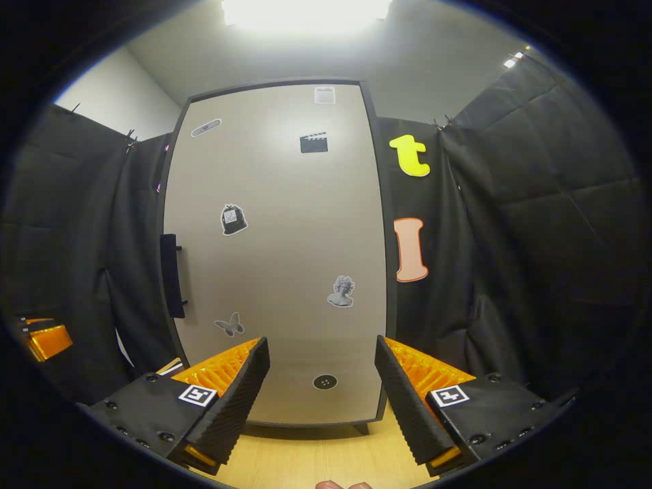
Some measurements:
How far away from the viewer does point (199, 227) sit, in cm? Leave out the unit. 30.1
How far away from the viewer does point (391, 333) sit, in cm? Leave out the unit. 30.4
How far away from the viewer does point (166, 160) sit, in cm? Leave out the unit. 29.9
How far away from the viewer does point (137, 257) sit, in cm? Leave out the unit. 70.3
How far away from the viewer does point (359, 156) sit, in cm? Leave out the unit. 31.1
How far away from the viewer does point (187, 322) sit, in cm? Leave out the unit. 29.2
